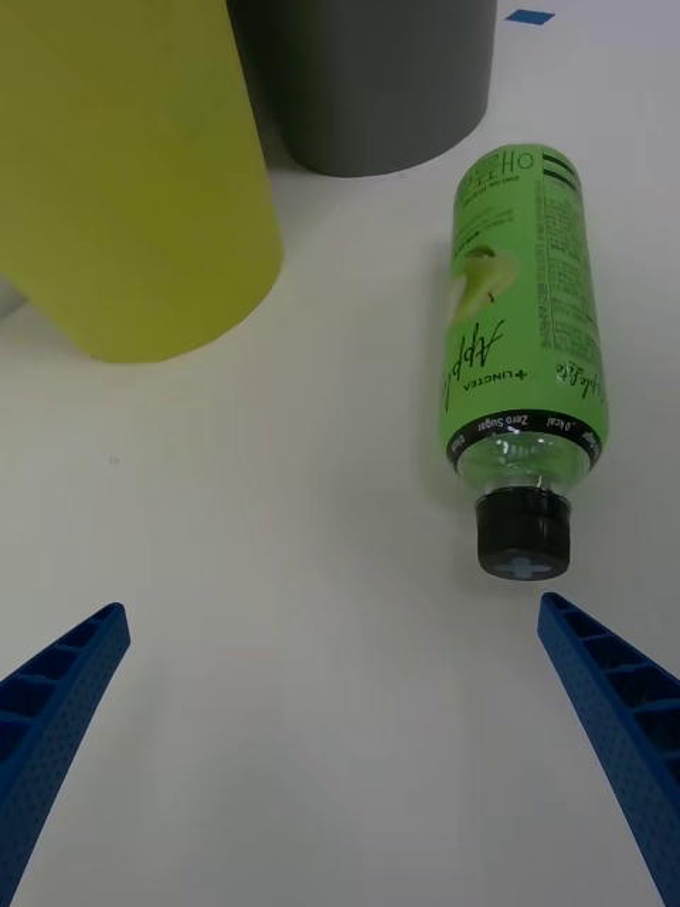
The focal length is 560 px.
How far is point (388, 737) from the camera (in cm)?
19.5
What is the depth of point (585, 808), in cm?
17.1
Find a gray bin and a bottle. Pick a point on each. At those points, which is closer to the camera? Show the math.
Gray bin: at (333, 87), depth ≈ 33.9 cm
Bottle: at (523, 386), depth ≈ 18.9 cm
Compare the depths: 18.9 < 33.9
Closer to the camera: bottle
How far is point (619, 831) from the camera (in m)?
0.166
